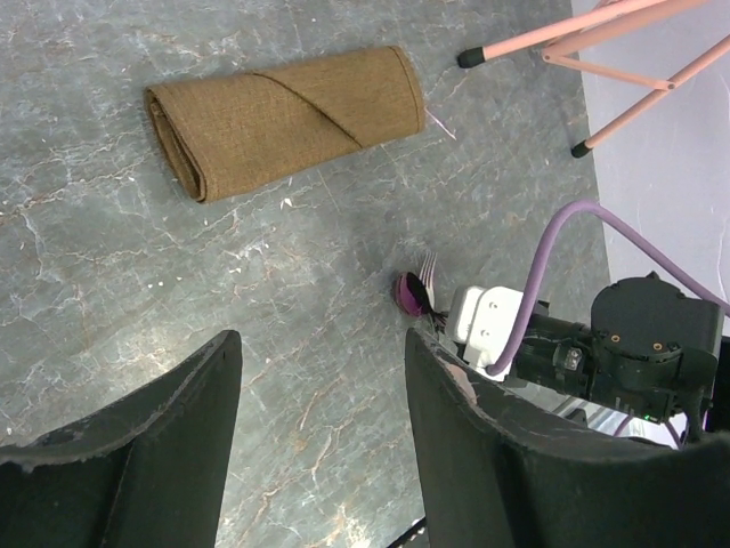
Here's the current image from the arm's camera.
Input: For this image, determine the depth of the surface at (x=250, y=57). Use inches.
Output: 15.0 inches
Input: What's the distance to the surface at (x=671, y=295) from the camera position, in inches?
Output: 12.4 inches
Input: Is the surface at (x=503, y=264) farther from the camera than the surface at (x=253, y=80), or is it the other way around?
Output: the surface at (x=503, y=264)
